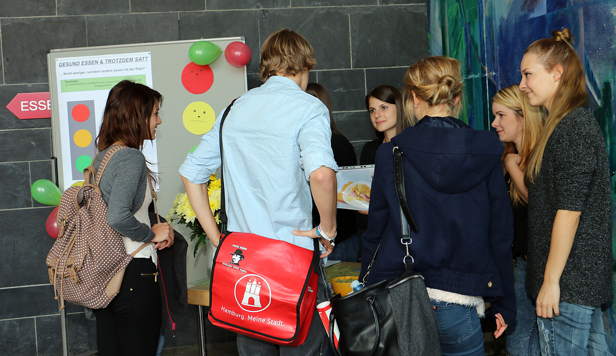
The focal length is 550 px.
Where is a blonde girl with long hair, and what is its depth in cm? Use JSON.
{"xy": [566, 204], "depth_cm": 169.5}
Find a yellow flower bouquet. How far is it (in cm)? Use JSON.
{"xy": [188, 214], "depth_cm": 233.0}
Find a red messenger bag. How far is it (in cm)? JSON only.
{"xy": [263, 284], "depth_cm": 167.7}
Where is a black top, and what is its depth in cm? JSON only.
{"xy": [574, 193], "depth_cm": 168.3}
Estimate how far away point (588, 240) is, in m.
1.736
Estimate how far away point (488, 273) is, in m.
1.604
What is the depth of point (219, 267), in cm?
173.2
